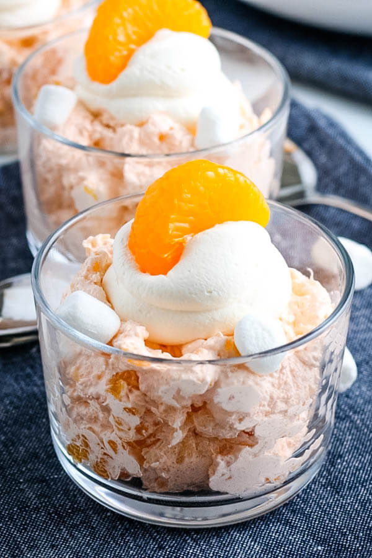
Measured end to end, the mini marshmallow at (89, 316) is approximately 1.5 centimetres.
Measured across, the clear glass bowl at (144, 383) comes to 8.4 centimetres.
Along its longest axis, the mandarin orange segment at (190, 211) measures 3.5 centimetres.
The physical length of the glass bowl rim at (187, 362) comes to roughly 8.0 centimetres.
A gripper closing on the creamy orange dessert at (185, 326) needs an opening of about 6.6 centimetres.
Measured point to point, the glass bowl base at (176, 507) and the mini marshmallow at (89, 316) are 5.5 centimetres apart.
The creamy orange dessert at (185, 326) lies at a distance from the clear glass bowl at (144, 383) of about 2.3 centimetres.
